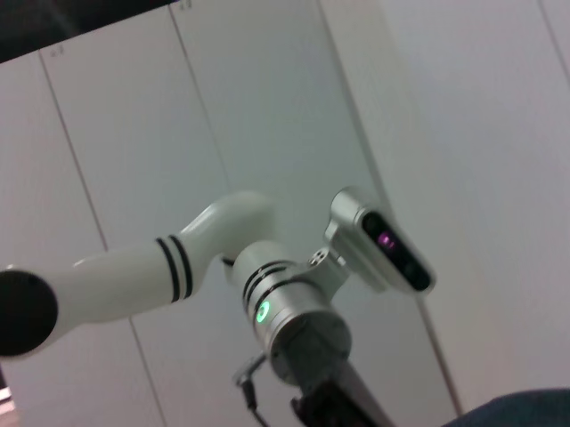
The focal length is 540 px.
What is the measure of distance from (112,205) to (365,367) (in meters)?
0.802

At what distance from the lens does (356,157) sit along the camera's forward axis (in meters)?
1.444

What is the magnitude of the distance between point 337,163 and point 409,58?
0.521 meters

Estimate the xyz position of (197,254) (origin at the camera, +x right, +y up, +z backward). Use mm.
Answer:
(-81, -34, -467)

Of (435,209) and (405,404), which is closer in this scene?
(435,209)

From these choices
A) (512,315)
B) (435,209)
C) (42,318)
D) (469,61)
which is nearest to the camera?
(42,318)

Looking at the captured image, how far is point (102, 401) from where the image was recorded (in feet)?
4.753

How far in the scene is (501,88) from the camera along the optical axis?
72.9 centimetres

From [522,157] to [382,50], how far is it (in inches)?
18.82

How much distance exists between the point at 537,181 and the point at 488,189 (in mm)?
124

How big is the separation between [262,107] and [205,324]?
60.4cm

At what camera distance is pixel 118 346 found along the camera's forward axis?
57.10 inches

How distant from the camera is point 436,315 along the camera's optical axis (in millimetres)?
1348

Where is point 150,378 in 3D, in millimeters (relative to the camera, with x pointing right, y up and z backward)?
(-373, -434, -1447)

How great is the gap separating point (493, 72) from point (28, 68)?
4.051ft

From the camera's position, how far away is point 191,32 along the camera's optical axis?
146.0cm

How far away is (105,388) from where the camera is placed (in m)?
1.449

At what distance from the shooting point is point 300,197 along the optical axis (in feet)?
4.747

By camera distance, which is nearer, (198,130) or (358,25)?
(358,25)

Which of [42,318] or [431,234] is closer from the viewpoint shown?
[42,318]

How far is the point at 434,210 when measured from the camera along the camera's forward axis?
111.5cm

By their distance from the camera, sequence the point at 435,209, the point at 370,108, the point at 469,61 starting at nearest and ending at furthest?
the point at 469,61, the point at 435,209, the point at 370,108

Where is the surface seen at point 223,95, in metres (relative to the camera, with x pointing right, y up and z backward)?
(-0.183, 0.325, -1.455)
